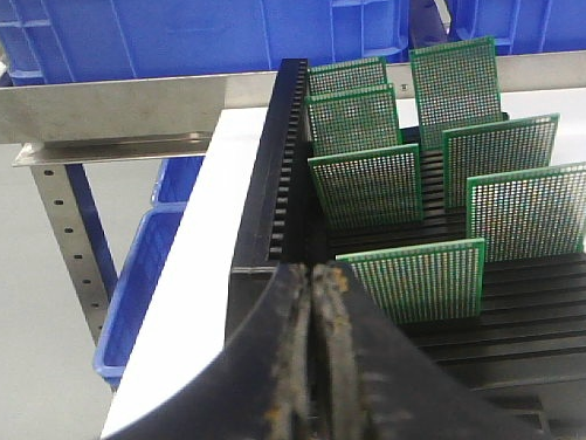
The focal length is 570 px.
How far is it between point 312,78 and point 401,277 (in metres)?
0.21

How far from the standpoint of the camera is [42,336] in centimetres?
137.0

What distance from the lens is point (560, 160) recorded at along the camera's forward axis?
450mm

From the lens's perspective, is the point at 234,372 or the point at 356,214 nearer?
the point at 234,372

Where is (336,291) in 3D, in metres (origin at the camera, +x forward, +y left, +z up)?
(0.104, -0.008, -0.013)

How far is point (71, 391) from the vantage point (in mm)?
1229

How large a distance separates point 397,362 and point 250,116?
1.662ft

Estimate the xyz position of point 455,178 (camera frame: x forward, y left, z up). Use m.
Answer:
(0.338, -0.097, 0.025)

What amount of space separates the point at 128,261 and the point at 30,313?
652 millimetres

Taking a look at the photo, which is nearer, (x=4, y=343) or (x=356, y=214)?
(x=356, y=214)

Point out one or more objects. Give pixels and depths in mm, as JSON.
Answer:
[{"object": "black slotted rack", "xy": [553, 371], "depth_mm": 256}]

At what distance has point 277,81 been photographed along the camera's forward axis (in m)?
0.39

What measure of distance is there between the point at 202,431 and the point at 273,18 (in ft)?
1.70

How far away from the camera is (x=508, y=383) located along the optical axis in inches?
10.12

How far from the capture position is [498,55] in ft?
1.81

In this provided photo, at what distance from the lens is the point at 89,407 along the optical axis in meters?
1.19

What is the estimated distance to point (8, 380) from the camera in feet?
4.17

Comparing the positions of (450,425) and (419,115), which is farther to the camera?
(419,115)
